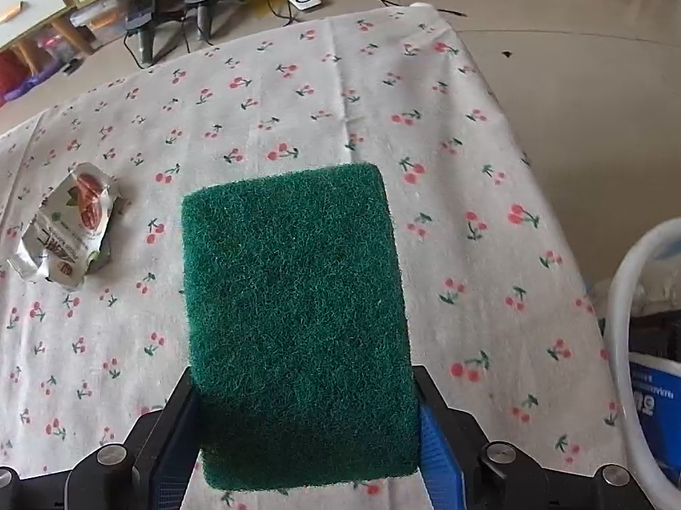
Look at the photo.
[INFO] width of the sponge in scene (inches): 2.2
[INFO] measured depth of the sponge (inches): 4.0
